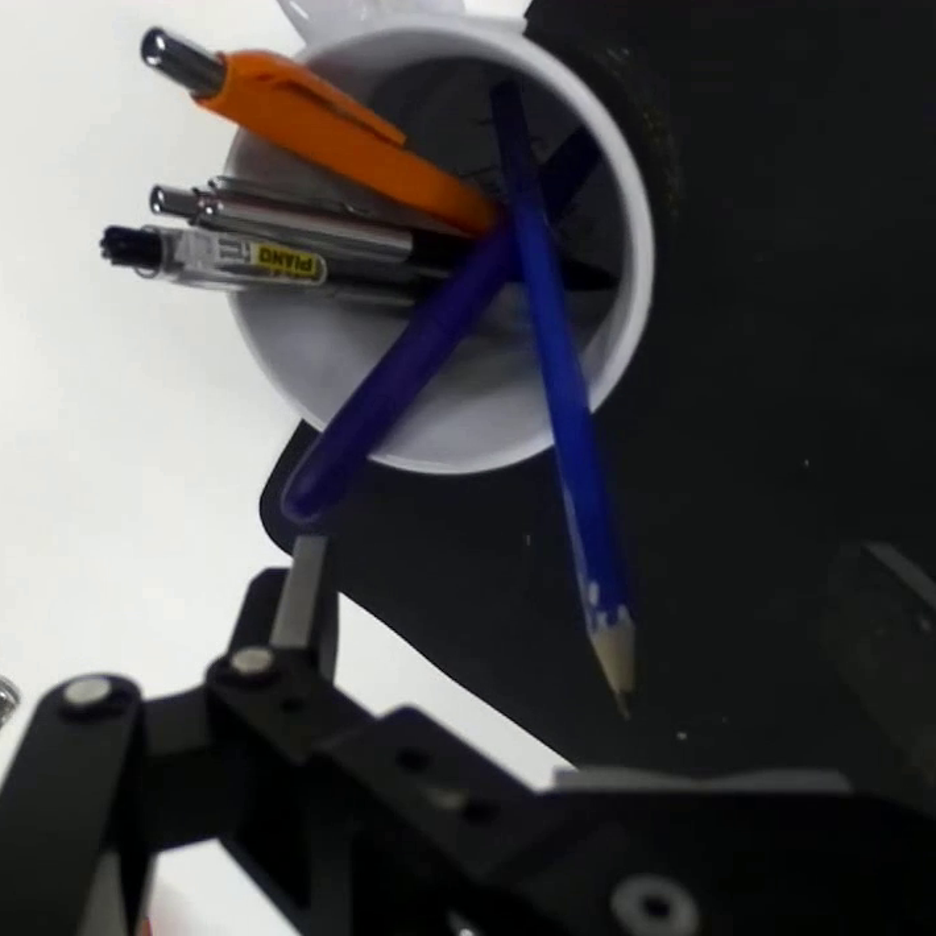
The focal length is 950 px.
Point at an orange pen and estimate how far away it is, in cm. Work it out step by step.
Position in the image: (255, 87)
Endpoints: (305, 158), (339, 90)
Size in the image = sqrt((339 - 305)**2 + (158 - 90)**2) = 76 px
Physical size ~ 1.4 cm
Distance = focal length * physical size / size in the image = 950 * 1.4 / 76 = 17.5 cm
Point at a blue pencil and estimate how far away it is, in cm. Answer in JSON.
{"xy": [601, 578], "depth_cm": 15.6}
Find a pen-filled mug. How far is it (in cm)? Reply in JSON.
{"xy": [307, 331], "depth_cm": 21.3}
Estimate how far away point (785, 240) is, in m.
0.26
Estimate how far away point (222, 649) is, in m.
0.40
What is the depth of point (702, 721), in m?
0.33
